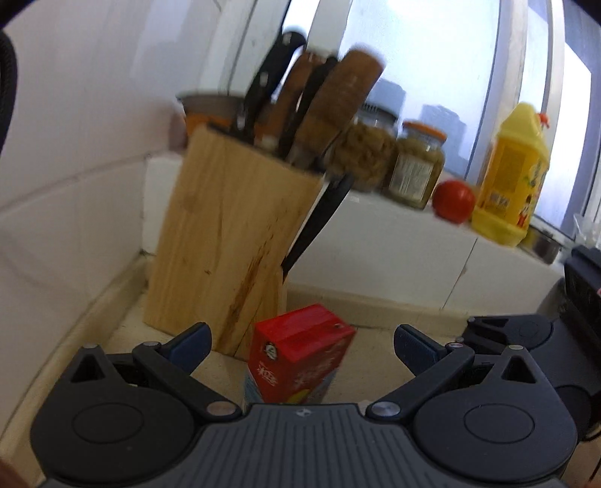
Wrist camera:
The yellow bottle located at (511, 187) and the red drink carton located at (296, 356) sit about 37.7 centimetres from each other.
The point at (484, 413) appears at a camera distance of 4.9 centimetres.
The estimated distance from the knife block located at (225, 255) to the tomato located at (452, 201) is 31.1 centimetres.
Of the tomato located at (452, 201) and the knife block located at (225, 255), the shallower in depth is the knife block.
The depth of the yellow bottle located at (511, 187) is 31.1 centimetres.
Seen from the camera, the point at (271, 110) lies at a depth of 20.2 centimetres.
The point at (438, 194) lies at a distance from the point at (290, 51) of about 28.1 centimetres.
